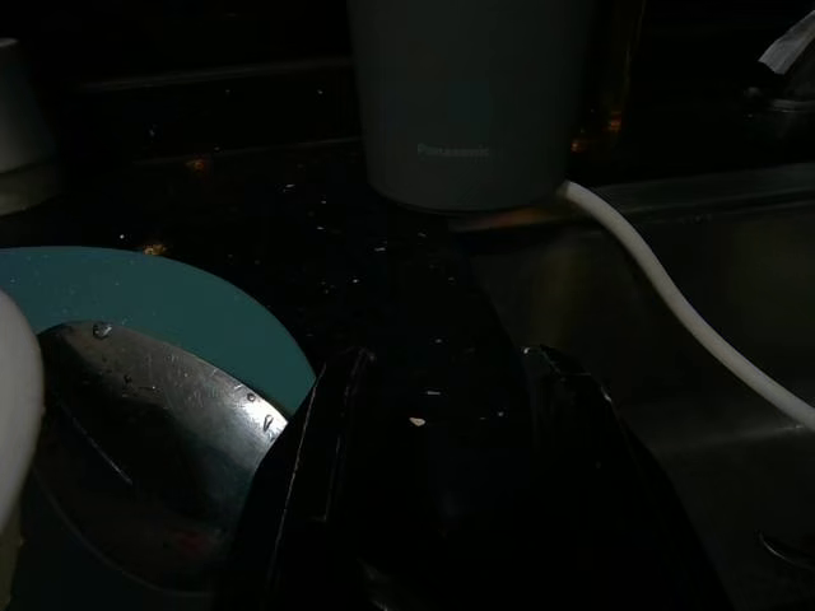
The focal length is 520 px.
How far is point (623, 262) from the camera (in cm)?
32.0
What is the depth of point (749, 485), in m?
0.381
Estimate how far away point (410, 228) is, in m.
0.262
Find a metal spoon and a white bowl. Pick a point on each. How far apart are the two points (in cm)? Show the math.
Metal spoon: pixel (154, 442), depth ≈ 10.5 cm
White bowl: pixel (21, 365), depth ≈ 10.0 cm
Gap in the image plane ≈ 2.9 cm
Depth gap = 10.5 - 10.0 = 0.5 cm
Total distance = √(gap in the image plane² + depth gap²) = √(2.9² + 0.5²) = 2.9 cm
